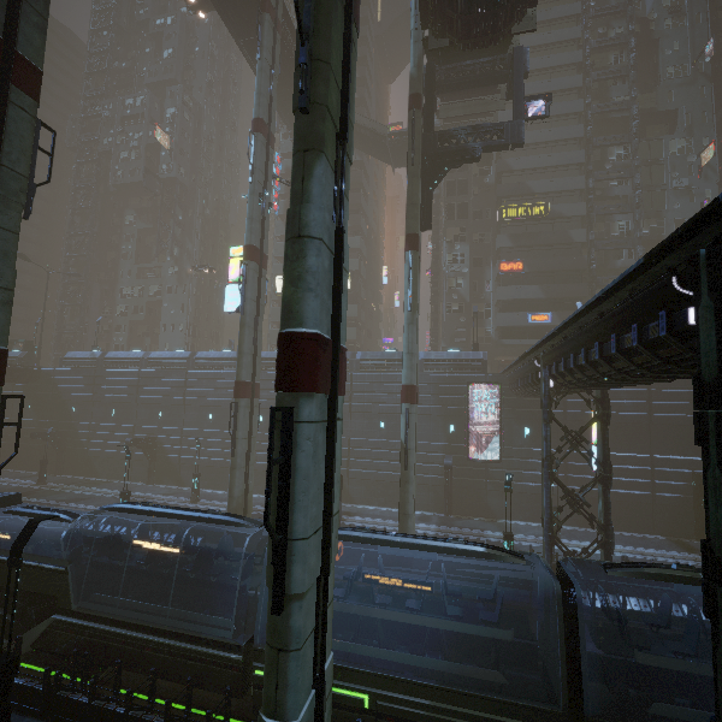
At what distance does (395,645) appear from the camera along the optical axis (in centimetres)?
1157

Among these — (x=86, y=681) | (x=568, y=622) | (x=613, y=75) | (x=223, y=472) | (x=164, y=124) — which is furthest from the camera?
(x=164, y=124)

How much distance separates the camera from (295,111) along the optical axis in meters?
7.74

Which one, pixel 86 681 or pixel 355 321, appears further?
pixel 355 321

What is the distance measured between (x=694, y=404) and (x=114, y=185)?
7571cm

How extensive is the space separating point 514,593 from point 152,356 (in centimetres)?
4024

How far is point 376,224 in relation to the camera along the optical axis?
60.4 meters

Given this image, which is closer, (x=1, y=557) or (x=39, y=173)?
(x=1, y=557)

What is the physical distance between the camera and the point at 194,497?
1299 inches

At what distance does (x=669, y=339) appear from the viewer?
832 cm

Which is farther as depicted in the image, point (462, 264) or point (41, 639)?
point (462, 264)

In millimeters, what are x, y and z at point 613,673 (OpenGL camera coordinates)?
(7088, -8789, -10792)

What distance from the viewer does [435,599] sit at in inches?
450

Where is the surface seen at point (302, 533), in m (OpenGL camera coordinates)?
(-1.02, -2.99, -6.62)

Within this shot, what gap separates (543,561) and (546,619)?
140 cm

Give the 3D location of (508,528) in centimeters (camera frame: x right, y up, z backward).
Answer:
(1119, -1277, -2923)

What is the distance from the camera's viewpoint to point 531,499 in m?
31.4

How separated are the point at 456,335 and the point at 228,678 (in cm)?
3937

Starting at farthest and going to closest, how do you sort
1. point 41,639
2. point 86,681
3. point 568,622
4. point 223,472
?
point 223,472 > point 41,639 > point 86,681 > point 568,622

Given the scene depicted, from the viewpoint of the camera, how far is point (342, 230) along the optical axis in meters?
8.14

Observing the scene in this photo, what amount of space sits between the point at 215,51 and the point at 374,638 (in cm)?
8364

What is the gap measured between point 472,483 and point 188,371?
3004cm

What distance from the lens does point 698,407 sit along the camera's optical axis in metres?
7.20
